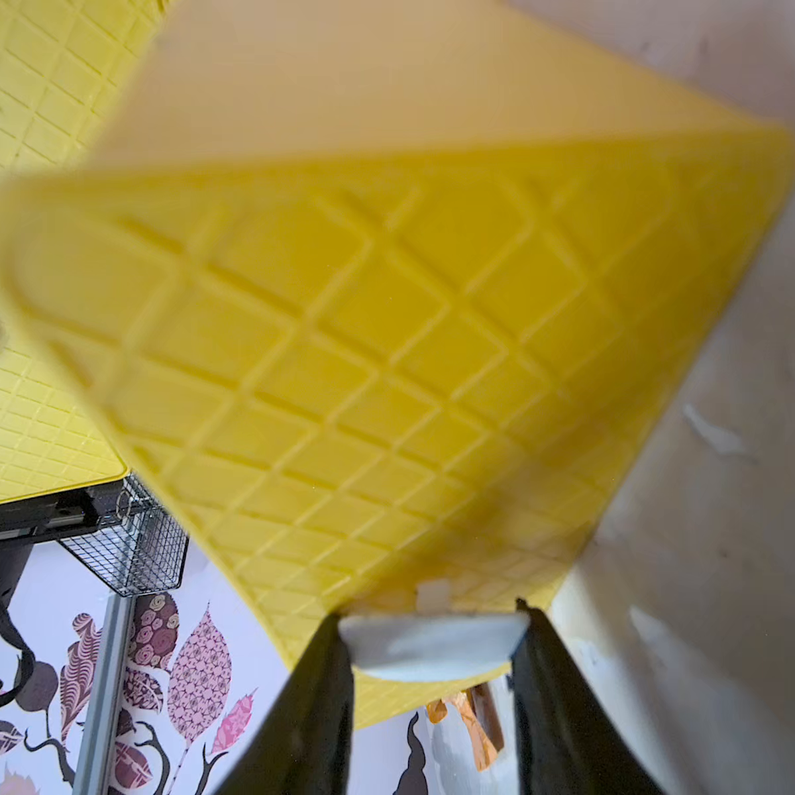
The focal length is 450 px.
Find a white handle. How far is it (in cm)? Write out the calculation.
Position in the image: (432, 644)
Opposite edges: (348, 651), (517, 646)
Span in pixels = √((517 − 348)² + (651 − 646)²) = 169 px
True span ≈ 3.1 cm
Distance from the camera = focal length × true span ÷ span in pixels = 450 × 3.1 ÷ 169 = 8.3 cm
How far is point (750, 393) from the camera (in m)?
0.05
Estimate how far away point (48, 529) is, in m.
0.27
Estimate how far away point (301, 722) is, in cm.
6.7
